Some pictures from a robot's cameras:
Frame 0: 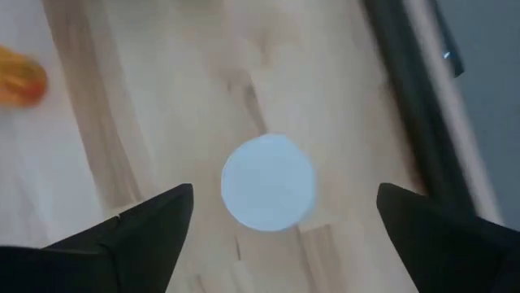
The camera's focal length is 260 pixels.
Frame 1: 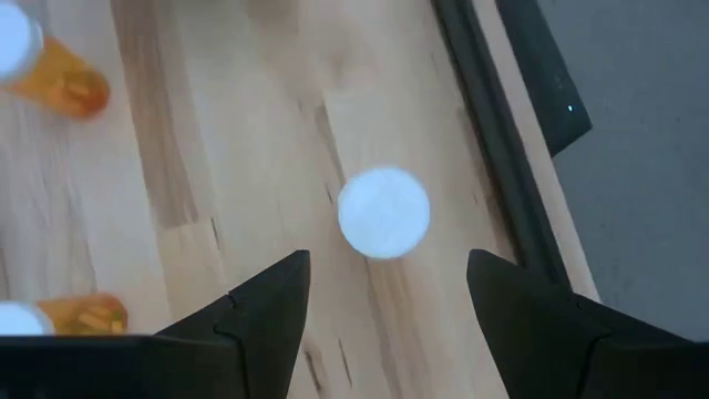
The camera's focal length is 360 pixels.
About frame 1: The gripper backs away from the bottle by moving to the right.
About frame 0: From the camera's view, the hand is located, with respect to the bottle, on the right.
